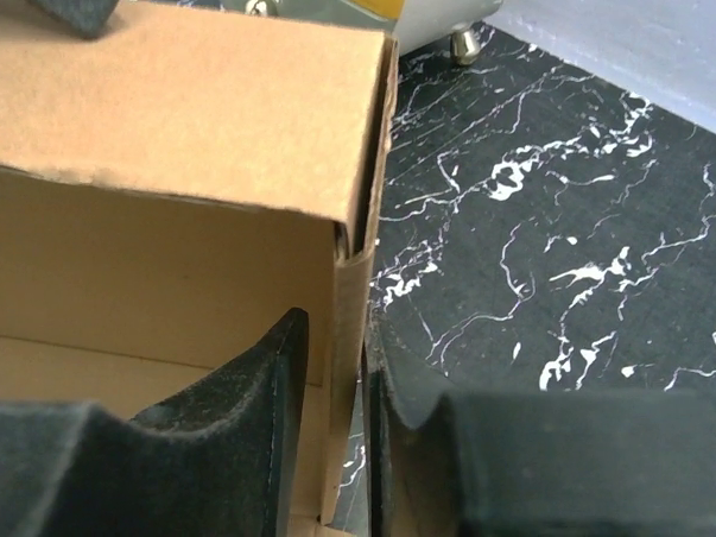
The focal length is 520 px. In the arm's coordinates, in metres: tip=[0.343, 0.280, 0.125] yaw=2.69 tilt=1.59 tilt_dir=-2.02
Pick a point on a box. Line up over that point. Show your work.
Box: pixel (111, 284)
Spot straight below the gripper: (331, 318)
Error right in the picture ≈ -0.083 m
Error up in the picture ≈ 0.035 m
Picture right, in the arm's axes = (cos(yaw), sin(yaw)) = (cos(2.69), sin(2.69)) = (-0.900, 0.436)
Picture up, in the arm's axes = (-sin(yaw), cos(yaw)) = (-0.436, -0.900)
Move = error right · picture right + error up · picture up = -0.083 · (-0.900, 0.436) + 0.035 · (-0.436, -0.900) = (0.059, -0.068) m
Target = tip + move = (0.343, 0.280) + (0.059, -0.068) = (0.402, 0.212) m
Distance to move = √(0.059² + (-0.068)²) = 0.090 m
Already lined up (within 0.02 m)? 0.090 ≥ 0.02, so no
